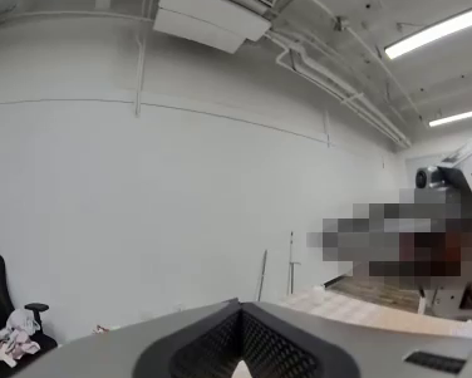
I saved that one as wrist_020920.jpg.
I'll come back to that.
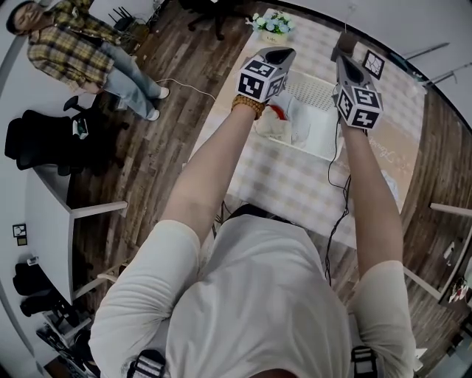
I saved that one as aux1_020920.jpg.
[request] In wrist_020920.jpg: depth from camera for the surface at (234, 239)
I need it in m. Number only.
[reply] 1.66
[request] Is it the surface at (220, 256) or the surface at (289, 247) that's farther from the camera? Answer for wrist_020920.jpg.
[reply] surface at (289, 247)
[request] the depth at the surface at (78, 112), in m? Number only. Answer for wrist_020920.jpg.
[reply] 1.16
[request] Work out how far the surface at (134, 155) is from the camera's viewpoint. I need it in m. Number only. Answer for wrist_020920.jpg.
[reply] 1.35
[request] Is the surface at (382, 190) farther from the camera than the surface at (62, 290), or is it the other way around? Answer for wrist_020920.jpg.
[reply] surface at (382, 190)
